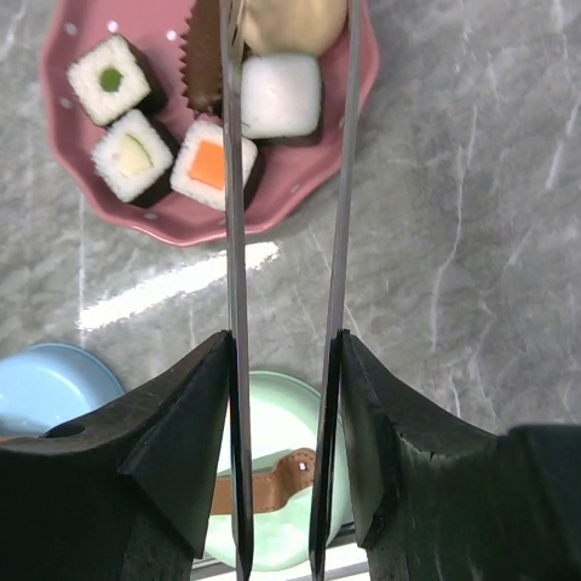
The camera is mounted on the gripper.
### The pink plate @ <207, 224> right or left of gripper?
left

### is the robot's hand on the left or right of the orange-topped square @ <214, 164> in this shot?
right

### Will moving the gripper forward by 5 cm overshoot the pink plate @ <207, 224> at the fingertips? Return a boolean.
false

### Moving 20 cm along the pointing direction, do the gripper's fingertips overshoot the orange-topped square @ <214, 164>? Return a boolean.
true

